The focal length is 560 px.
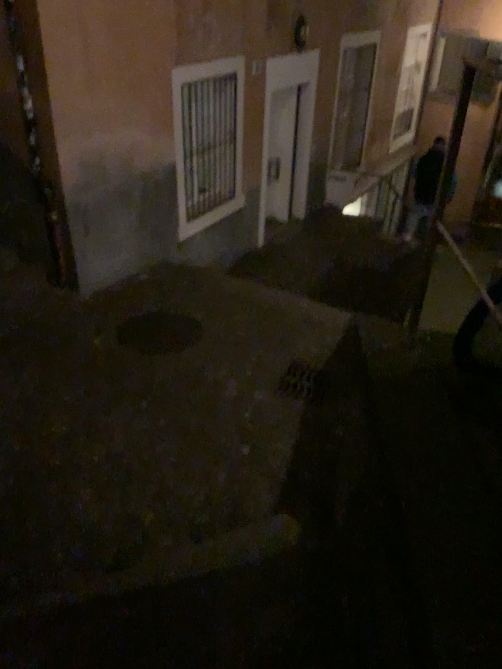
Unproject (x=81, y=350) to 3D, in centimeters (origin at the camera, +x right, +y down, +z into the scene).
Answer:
(-137, 19, 452)

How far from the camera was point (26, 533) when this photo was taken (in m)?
2.92

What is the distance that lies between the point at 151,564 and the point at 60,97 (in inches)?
145

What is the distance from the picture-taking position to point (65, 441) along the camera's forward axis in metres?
3.56

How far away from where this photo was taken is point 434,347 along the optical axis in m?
1.93

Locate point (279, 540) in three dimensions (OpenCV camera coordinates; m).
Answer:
(0.14, 1.01, 2.64)

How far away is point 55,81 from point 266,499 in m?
3.58

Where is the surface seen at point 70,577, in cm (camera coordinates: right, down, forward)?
(-85, 118, 263)

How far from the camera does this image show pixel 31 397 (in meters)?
3.95

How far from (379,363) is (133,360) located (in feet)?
9.54

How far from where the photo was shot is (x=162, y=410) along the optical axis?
3896 millimetres

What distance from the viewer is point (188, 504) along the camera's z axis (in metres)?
3.13

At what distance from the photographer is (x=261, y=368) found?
4434mm

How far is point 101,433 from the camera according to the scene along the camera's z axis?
3.65 m

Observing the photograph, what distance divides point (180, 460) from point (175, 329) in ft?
5.51

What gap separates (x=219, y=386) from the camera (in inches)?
164
